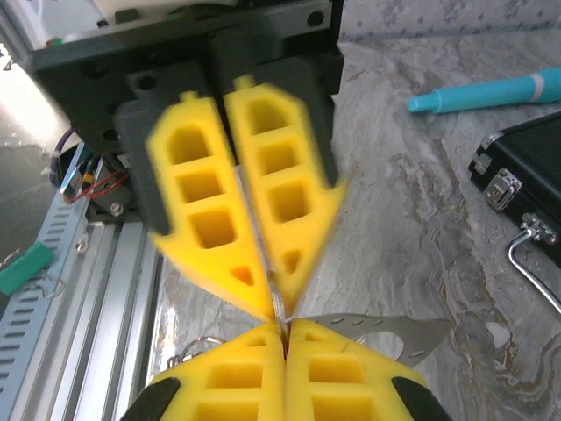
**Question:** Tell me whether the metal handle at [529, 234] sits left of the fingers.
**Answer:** No.

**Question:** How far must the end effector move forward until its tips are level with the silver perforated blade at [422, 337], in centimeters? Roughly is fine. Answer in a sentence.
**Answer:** The axial distance from the jaws to the silver perforated blade at [422, 337] is 14 cm.

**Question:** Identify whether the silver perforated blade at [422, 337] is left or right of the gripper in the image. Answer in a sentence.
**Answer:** The lateral correction needed for the silver perforated blade at [422, 337] is to the right.

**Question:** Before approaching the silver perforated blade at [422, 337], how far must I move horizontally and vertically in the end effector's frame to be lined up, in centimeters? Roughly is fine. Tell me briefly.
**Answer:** Move the gripper 12 cm right and 15 cm down.

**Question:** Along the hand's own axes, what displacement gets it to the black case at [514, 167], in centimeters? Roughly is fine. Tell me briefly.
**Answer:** Move 23 cm right, 3 cm down and 24 cm forward.

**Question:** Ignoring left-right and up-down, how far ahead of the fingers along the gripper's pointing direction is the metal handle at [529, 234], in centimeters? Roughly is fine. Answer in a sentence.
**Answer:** Along where the gripper points, the separation between its tips and the metal handle at [529, 234] is 21 cm.

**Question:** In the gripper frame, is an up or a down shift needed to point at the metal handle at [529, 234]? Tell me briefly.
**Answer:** It's down in the gripper's frame.

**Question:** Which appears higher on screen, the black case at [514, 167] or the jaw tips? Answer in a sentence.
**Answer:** The black case at [514, 167] is higher in the picture.

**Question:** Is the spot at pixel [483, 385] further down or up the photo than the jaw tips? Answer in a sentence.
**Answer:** The spot at pixel [483, 385] is further down in the photo.

